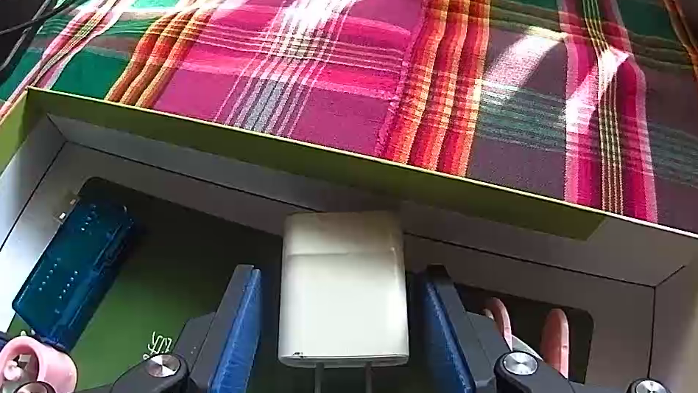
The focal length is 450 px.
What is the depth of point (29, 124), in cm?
15.3
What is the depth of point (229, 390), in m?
0.08
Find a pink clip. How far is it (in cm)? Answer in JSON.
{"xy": [26, 360], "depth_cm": 10.7}
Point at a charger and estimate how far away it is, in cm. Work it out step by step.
Position in the image: (344, 300)
Opposite edges: (280, 317), (406, 317)
Size in pixels = 406 − 280 = 126 px
Real size ≈ 3.2 cm
Distance from the camera = focal length × real size ÷ size in pixels = 450 × 3.2 ÷ 126 = 11.4 cm
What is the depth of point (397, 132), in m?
0.17
